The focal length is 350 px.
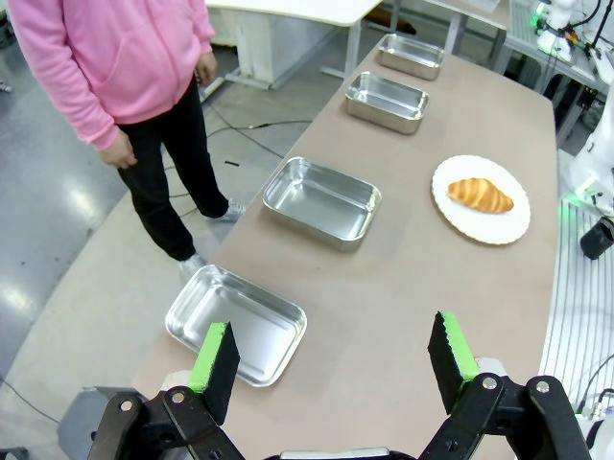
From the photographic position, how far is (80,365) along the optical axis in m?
1.317

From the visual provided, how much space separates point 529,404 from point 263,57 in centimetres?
235.3

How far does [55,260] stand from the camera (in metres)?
1.588

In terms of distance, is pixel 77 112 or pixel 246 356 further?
pixel 77 112

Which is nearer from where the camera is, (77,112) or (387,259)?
(387,259)

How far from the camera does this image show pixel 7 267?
60.80 inches

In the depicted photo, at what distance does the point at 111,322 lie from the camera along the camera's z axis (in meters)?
1.435

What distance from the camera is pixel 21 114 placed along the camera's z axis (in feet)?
7.495

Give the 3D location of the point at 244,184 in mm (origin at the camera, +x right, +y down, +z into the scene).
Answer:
(-335, -271, 1826)

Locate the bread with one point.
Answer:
(480, 195)

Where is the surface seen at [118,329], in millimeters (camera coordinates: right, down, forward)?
(-879, 439, 1420)

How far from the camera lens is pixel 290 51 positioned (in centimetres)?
218.6

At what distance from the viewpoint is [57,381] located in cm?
126.2

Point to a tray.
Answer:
(236, 322)

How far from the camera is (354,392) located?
469 mm

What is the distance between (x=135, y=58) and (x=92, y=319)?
129.5 centimetres

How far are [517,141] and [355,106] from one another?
1.418 feet

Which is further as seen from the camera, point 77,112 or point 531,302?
point 77,112

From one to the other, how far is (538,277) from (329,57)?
242.7cm
